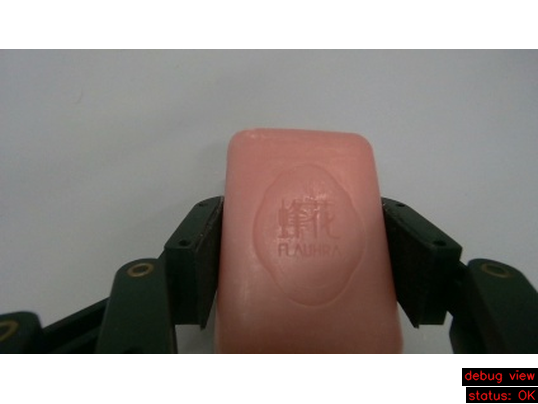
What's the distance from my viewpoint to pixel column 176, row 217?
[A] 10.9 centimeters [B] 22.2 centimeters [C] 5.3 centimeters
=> A
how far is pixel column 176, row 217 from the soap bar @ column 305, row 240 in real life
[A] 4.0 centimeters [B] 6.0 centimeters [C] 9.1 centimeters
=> B
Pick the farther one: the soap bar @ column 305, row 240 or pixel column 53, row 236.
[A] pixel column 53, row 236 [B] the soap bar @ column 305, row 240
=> A
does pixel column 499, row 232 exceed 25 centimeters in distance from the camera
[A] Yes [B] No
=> B
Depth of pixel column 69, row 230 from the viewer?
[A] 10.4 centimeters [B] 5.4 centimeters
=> A
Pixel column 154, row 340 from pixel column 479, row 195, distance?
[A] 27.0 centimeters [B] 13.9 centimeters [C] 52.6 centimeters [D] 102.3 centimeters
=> B
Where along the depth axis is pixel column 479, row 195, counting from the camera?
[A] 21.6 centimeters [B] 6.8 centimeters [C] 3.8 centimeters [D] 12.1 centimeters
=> D
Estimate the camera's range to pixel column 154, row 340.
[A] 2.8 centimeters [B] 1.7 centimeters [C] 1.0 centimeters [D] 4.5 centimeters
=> D
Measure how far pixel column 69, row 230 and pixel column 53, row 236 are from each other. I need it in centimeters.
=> 0.6 centimeters.
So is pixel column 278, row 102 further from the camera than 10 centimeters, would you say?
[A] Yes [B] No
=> A
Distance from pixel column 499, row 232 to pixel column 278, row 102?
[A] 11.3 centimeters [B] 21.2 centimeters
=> A
